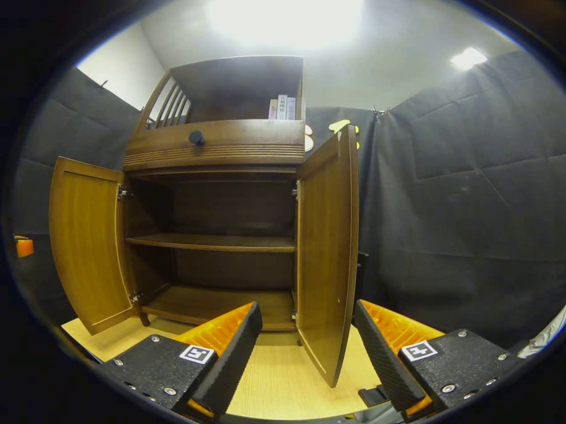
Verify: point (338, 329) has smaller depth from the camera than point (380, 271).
yep
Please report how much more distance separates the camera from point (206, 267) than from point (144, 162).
32 cm
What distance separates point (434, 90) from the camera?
64 cm
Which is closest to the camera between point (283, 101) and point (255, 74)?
point (255, 74)
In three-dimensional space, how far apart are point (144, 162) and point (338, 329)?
63 cm
